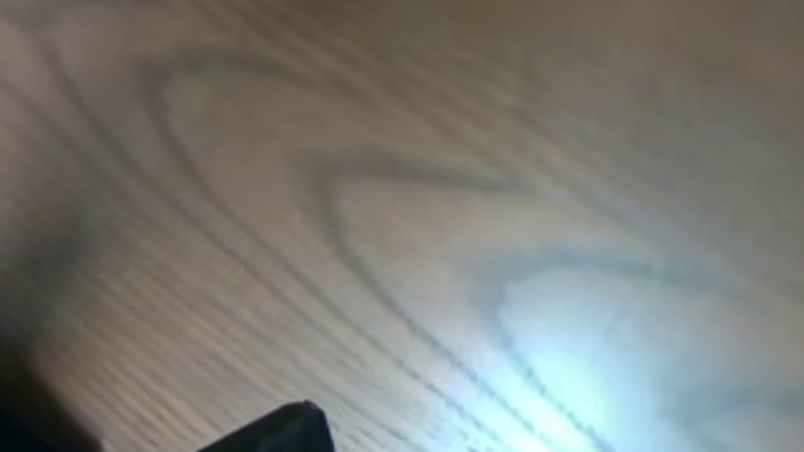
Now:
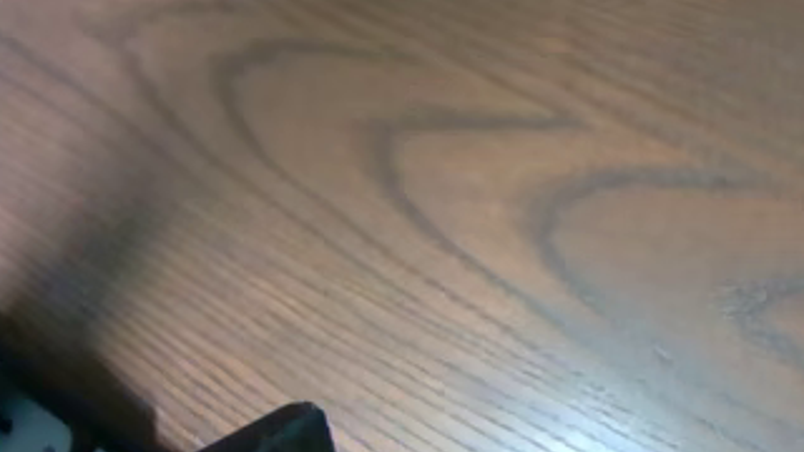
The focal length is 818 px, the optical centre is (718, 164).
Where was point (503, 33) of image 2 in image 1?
[451, 76]
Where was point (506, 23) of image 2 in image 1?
[454, 64]
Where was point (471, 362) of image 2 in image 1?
[416, 434]
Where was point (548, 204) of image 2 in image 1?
[497, 277]
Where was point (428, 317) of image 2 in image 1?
[373, 381]
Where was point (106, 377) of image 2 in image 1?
[51, 400]
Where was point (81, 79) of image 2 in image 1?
[0, 67]
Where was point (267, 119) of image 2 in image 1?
[202, 141]
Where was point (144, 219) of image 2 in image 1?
[78, 236]
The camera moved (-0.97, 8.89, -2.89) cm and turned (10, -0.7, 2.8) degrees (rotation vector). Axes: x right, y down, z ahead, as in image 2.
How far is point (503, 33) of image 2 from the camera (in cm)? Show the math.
Same point in image 1: (451, 76)
Lens distortion: small
Without the rotation = (451, 76) rotated by (-10, 0.7, -2.8) degrees = (462, 232)
Disparity in y = 232 - 33 = 199 px
Pixels from centre = 232 - 164 = 68 px
Depth = (focal length * move down - pixels from centre * move ahead) / disparity = (818 * 8.89 - 68 * (-2.89)) / 199 = (7272.02 - (-196.52)) / 199 = 7468.54 / 199 = 37.5 cm
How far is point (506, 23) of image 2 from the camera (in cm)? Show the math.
Same point in image 1: (454, 64)
Lens distortion: small
Without the rotation = (454, 64) rotated by (-10, 0.7, -2.8) degrees = (465, 220)
Disparity in y = 220 - 23 = 197 px
Pixels from centre = 220 - 164 = 56 px
Depth = (focal length * move down - pixels from centre * move ahead) / disparity = (818 * 8.89 - 56 * (-2.89)) / 197 = (7272.02 - (-161.84)) / 197 = 7433.86 / 197 = 37.7 cm
